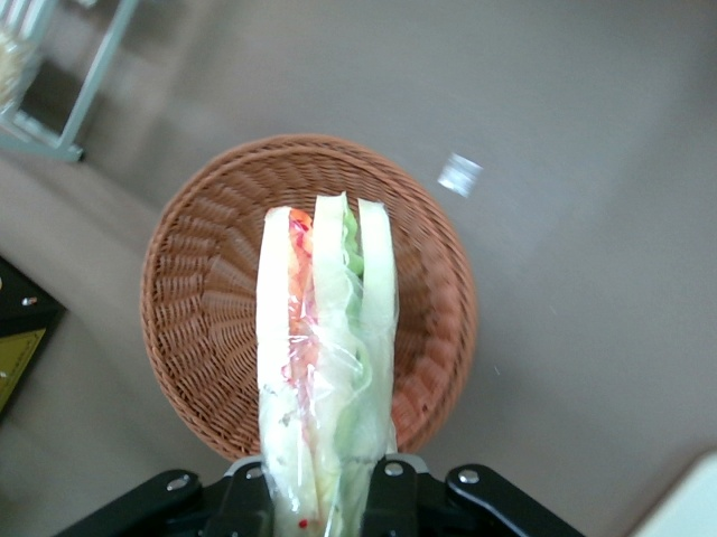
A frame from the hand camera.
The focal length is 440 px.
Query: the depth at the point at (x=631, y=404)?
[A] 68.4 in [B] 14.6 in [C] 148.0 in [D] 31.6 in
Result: [B] 14.6 in
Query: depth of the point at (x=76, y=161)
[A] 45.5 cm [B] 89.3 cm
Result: [A] 45.5 cm
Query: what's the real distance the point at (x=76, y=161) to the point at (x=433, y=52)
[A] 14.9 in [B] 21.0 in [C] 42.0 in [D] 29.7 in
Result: [A] 14.9 in
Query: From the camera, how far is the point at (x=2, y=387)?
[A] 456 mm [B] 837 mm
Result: [A] 456 mm
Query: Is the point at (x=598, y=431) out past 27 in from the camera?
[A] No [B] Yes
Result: [A] No
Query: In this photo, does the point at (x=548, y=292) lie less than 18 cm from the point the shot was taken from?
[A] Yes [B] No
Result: [B] No
